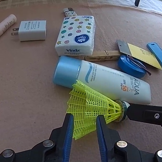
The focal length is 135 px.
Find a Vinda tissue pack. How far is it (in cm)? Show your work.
Location: (76, 36)
Edges: (58, 35), (94, 36)
Size in the image = √((94 - 58)² + (36 - 35)²) = 36 px
True size ≈ 5.4 cm
Depth = focal length × true size / size in the image = 135 × 5.4 / 36 = 20.2 cm
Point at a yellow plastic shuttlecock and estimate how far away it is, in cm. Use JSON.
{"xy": [90, 108], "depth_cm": 13.1}
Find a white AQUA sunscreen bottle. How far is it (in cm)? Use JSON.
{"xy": [106, 81], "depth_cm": 16.7}
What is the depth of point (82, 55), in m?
0.201
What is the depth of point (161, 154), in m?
0.061
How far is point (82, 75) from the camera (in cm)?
16.3
